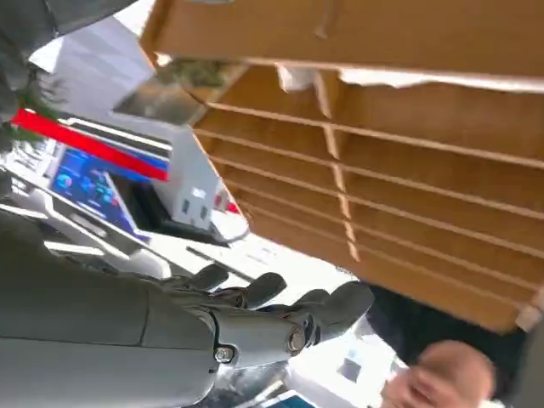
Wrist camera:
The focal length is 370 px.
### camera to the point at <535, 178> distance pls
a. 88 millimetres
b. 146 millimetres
b

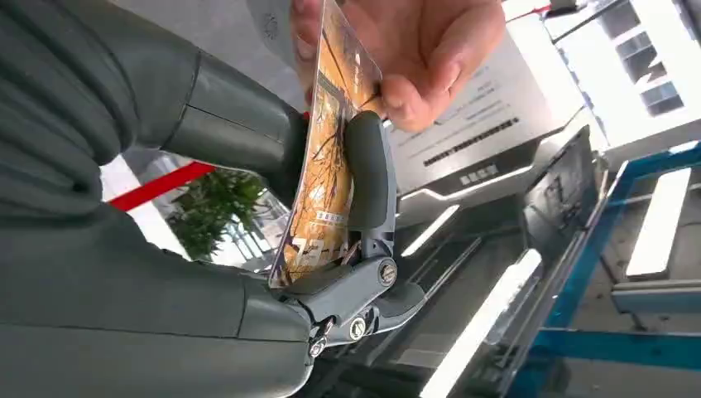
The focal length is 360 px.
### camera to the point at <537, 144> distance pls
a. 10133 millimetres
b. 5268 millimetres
b

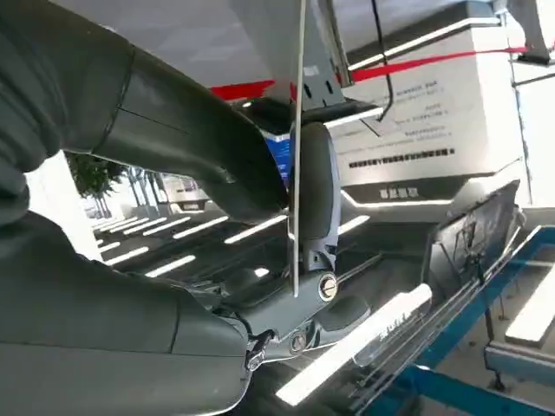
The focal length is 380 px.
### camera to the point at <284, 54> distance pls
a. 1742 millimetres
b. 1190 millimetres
b

